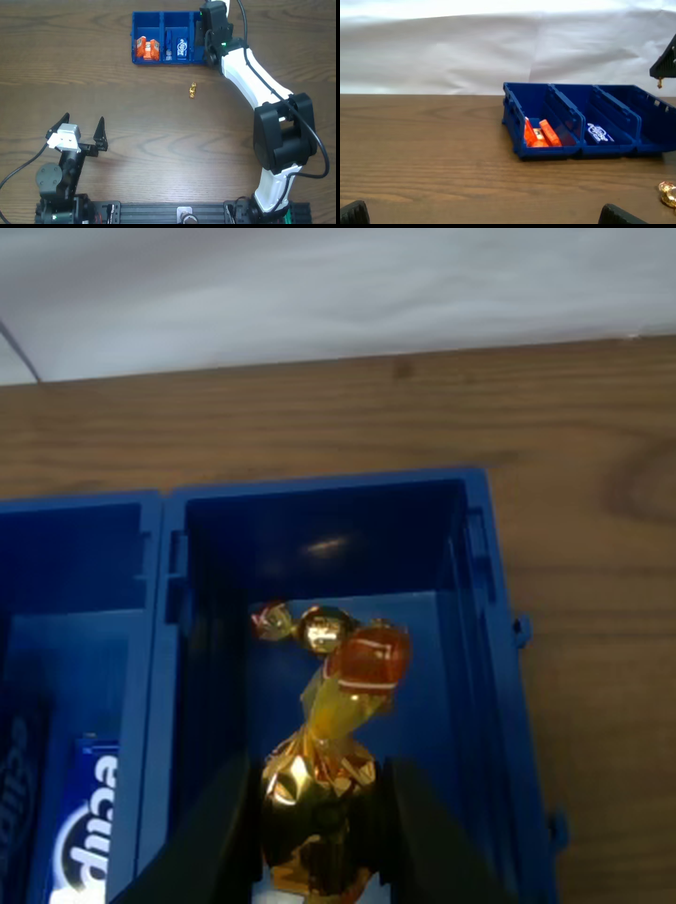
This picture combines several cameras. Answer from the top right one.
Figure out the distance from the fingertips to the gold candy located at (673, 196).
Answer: It measures 14.5 inches.
